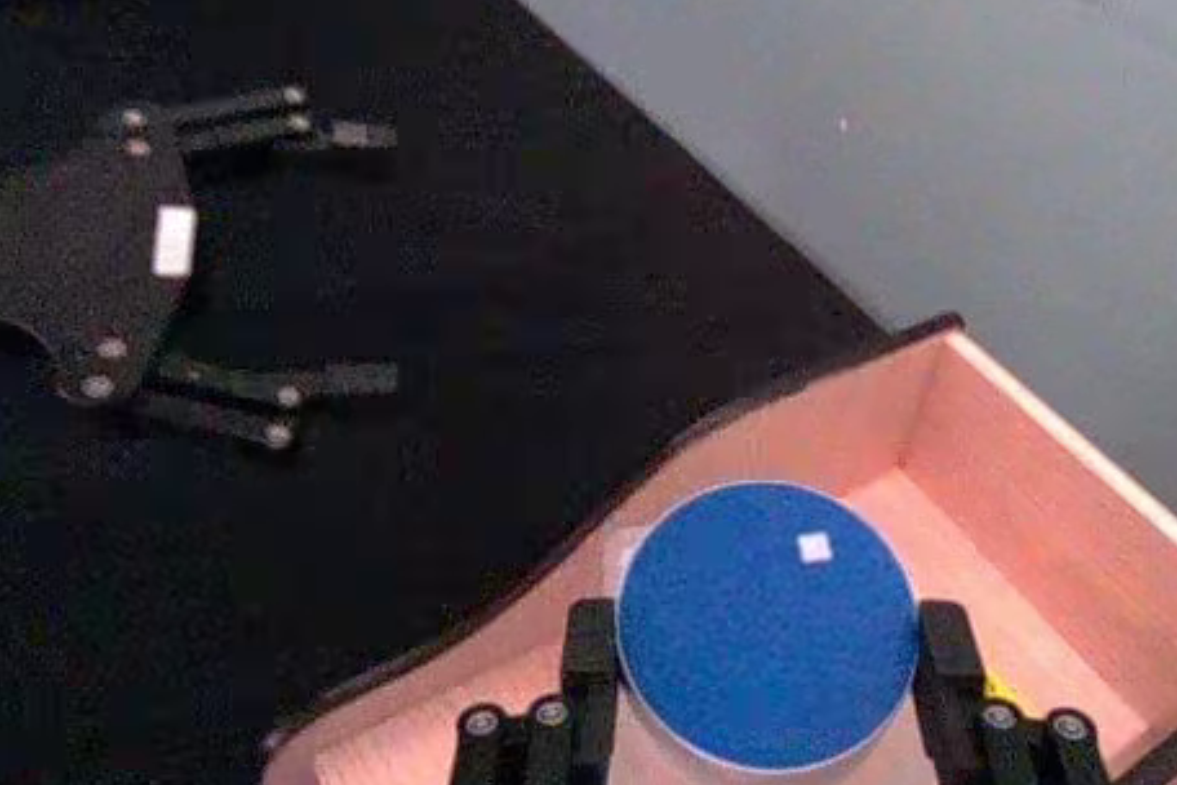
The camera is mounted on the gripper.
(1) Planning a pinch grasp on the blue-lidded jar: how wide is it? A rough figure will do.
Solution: About 4 cm
